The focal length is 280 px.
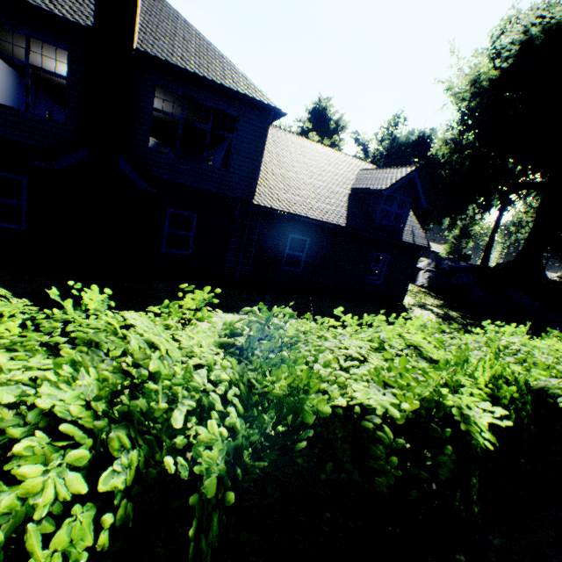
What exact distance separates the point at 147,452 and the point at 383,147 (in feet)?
224

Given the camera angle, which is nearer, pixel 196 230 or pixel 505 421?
pixel 505 421

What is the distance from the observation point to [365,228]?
13.7 m

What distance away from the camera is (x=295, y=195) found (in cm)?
1264

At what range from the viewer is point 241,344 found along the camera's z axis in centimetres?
247

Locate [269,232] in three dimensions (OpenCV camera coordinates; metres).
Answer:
(-0.50, -2.07, 11.95)

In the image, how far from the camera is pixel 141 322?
2.62 metres

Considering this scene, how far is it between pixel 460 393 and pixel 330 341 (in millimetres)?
1892

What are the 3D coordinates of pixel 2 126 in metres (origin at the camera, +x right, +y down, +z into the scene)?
(-7.86, -4.37, 7.93)

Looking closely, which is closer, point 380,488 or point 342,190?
point 380,488

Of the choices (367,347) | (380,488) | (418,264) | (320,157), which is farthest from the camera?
(418,264)

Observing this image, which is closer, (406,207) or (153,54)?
(153,54)

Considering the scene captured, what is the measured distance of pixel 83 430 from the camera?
1.62 meters

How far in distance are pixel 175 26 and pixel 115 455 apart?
14029 mm

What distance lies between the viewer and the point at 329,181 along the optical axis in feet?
48.5

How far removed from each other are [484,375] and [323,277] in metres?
10.2

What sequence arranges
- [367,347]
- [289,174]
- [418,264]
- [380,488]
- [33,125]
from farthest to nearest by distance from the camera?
[418,264]
[289,174]
[33,125]
[367,347]
[380,488]

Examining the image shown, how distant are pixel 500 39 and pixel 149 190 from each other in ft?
165

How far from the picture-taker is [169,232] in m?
10.7

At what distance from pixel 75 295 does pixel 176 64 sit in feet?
25.0

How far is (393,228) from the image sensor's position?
1477cm

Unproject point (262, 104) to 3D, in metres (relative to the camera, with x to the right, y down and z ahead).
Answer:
(-0.67, -6.25, 9.93)

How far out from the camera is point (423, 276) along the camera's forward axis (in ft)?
86.2
